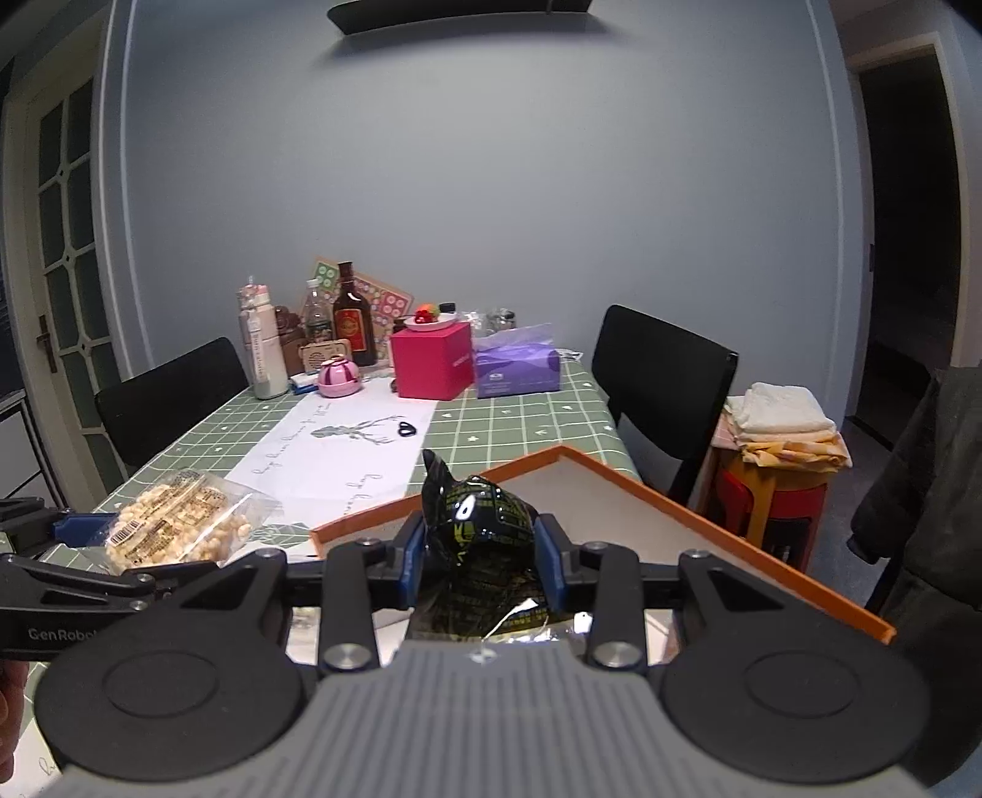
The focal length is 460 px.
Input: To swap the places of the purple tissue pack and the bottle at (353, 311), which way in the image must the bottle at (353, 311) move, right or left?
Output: right
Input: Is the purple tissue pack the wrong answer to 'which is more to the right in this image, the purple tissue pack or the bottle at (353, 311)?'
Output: no
